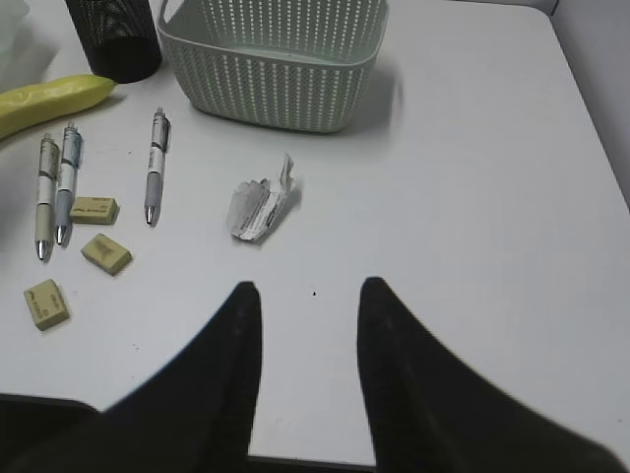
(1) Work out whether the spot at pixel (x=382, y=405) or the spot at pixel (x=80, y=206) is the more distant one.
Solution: spot at pixel (x=80, y=206)
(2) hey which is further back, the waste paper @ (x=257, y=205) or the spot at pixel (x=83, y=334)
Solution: waste paper @ (x=257, y=205)
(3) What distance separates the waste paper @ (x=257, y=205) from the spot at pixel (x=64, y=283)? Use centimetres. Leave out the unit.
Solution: 15.7
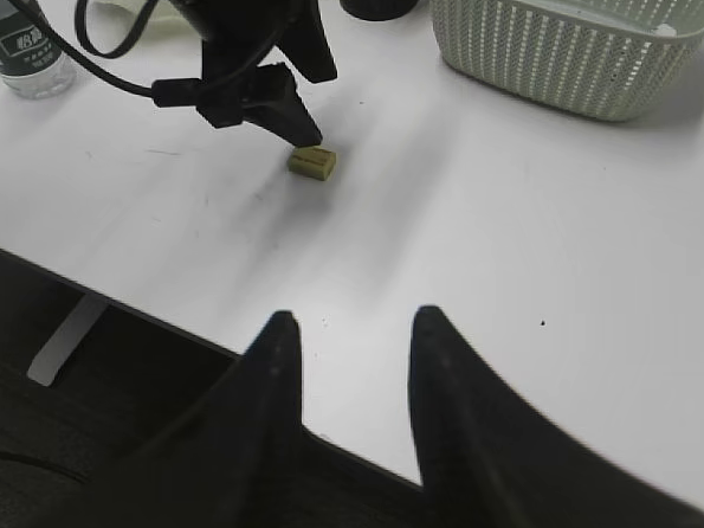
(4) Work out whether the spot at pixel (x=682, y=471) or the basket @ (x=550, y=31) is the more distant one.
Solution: basket @ (x=550, y=31)
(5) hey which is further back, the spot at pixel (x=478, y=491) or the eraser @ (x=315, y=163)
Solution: eraser @ (x=315, y=163)
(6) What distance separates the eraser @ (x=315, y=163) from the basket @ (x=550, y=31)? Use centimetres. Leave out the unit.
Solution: 18.2
